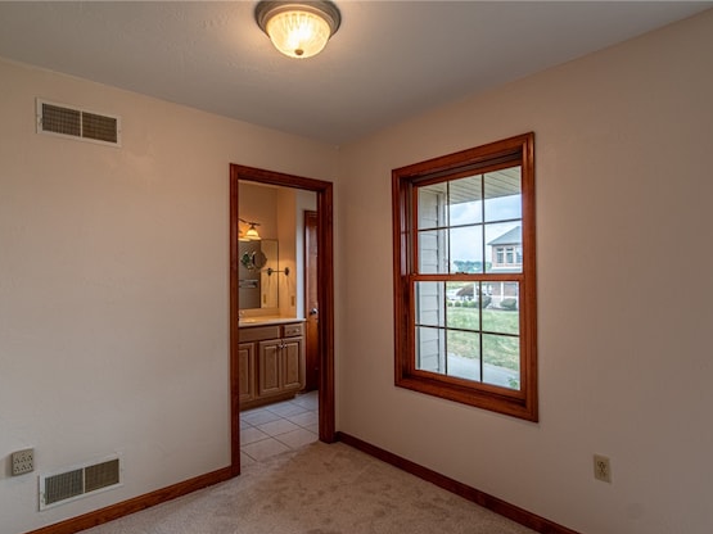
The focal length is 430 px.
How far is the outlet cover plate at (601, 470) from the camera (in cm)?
206.8
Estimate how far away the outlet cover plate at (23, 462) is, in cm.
214.3
